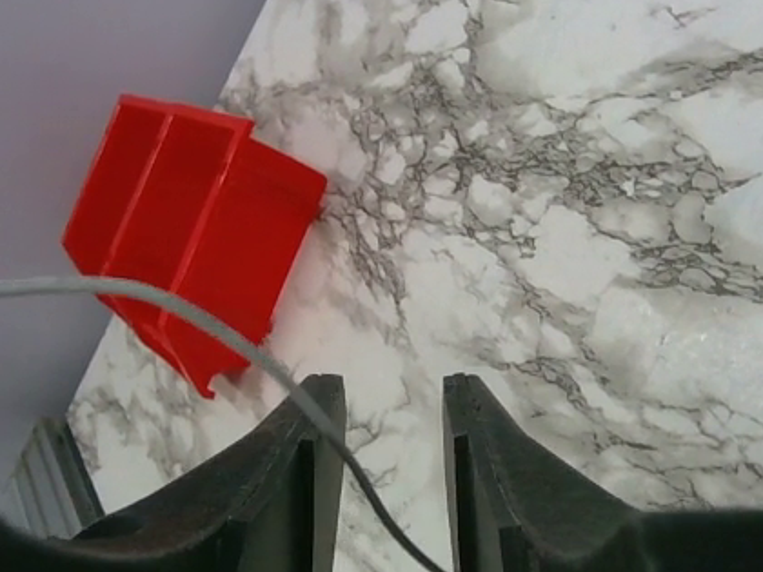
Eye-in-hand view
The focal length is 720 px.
Operator: After a horizontal flip of this frame, like a selfie preview, where would the marble @ (x=649, y=120) appear: left or right?
Robot: Left
Operator: Seen from the camera, to align the gripper with the marble @ (x=649, y=120), should I move the gripper left or right?
Robot: Right
